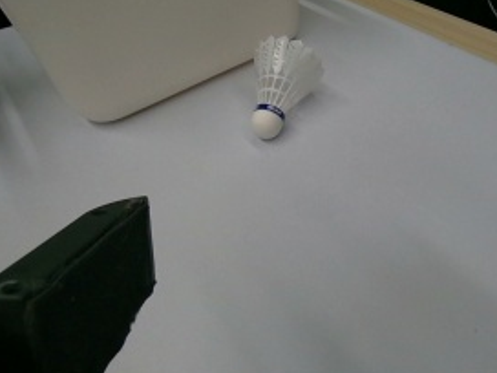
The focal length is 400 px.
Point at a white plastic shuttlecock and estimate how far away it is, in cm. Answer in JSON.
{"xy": [289, 68], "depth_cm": 32.4}
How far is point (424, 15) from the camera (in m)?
0.514
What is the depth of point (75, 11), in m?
0.278
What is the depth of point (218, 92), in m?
0.382
